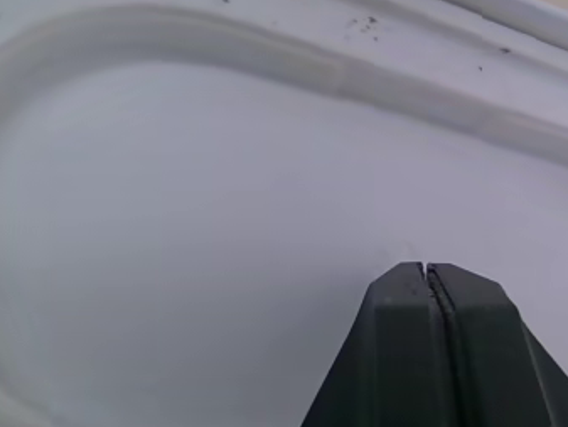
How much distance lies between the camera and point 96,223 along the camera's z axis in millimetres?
93

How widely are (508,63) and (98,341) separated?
86 mm

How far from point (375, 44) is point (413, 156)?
20 mm

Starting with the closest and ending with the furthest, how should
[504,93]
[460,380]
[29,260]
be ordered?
[460,380], [29,260], [504,93]

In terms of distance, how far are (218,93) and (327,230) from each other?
0.027 meters

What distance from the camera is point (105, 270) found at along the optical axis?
0.092 meters

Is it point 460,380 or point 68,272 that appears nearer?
point 460,380

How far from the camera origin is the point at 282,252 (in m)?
0.100

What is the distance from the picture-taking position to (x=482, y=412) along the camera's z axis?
0.060m

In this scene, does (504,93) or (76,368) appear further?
(504,93)

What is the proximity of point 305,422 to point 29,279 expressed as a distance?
0.042 m

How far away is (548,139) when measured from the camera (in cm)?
12.2

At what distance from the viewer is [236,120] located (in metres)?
0.104

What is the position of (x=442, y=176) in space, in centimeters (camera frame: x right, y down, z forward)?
(2.8, -0.6, 11.4)

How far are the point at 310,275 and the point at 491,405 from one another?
0.044 metres

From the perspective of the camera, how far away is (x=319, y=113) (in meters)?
0.108

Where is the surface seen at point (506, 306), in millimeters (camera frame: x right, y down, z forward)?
(26, 11, 74)

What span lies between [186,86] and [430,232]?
0.045m

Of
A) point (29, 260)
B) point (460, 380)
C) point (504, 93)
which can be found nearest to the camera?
point (460, 380)

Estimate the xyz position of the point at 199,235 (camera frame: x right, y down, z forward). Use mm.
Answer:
(-12, 3, 97)

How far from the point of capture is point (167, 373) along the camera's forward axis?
0.089 m

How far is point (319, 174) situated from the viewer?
0.348 ft

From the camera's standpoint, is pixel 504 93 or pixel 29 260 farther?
pixel 504 93
